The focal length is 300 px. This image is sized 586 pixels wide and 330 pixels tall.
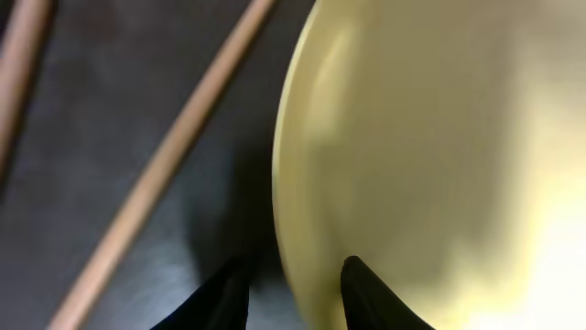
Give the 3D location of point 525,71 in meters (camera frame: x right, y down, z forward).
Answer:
(0.075, -0.031, 0.095)

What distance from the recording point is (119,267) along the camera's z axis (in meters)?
0.092

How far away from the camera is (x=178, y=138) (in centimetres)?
8.9

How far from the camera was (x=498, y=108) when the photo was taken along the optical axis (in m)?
0.096

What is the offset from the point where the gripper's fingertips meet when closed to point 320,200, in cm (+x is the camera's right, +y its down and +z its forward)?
(0.9, -2.3, 0.0)

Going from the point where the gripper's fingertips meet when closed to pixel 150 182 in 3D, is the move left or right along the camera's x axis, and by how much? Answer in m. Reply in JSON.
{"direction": "left", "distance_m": 0.043}

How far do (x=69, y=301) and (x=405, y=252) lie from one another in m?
0.108

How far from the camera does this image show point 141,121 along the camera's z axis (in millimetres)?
88

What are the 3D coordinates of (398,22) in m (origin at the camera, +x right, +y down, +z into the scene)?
(0.032, -0.044, 0.091)

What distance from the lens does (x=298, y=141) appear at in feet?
0.300

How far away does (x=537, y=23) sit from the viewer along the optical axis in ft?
0.308

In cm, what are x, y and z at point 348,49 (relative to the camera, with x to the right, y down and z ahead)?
(1.6, -3.6, 9.1)

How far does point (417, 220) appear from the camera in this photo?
0.323ft

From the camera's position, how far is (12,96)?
0.276 ft

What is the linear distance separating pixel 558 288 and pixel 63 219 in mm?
166

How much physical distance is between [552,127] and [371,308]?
8.8 centimetres

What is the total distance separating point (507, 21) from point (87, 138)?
0.439 feet

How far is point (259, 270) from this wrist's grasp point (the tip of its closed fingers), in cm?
1.1

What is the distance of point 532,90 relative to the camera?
0.316 feet

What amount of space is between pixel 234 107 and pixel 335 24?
39 millimetres
